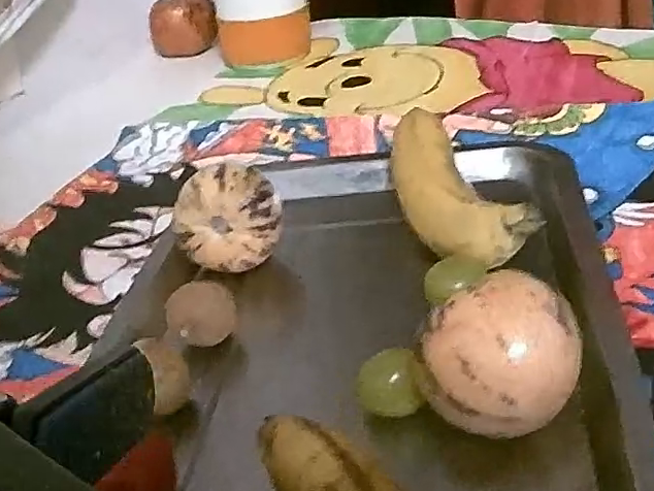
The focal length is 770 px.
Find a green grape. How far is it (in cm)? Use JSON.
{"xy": [390, 391], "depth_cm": 24.9}
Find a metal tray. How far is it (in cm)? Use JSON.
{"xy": [338, 293], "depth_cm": 33.1}
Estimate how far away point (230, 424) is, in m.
0.261
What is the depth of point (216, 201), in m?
0.337
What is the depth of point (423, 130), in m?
0.391
